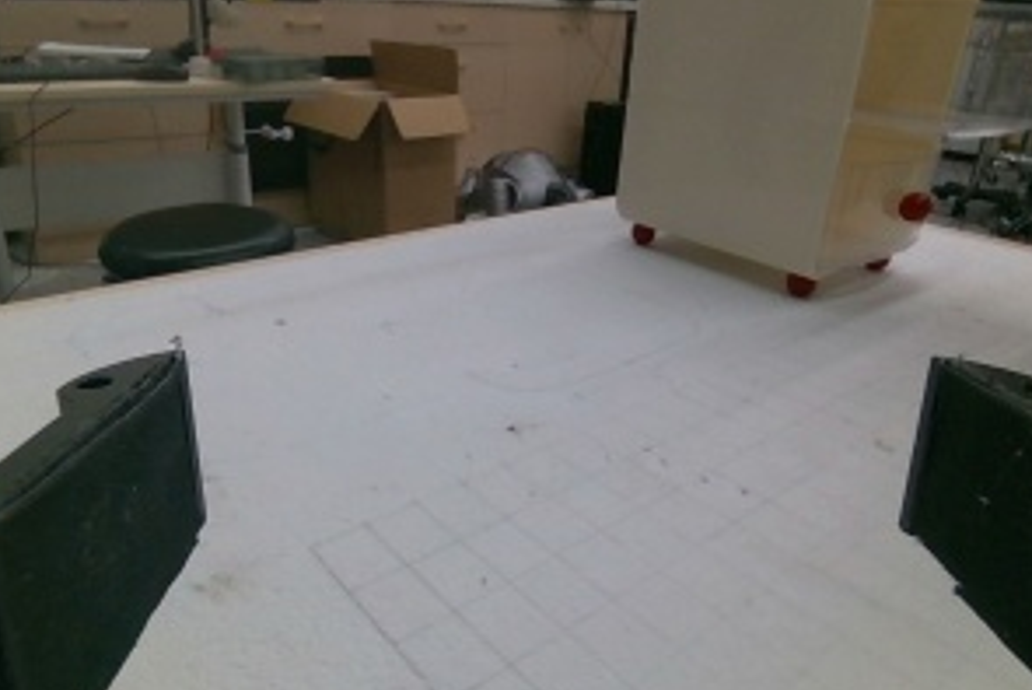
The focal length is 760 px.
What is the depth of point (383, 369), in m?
0.353
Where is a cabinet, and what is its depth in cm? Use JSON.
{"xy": [788, 85], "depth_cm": 41.9}
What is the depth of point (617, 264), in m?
0.518
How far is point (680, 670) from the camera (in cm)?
19.6
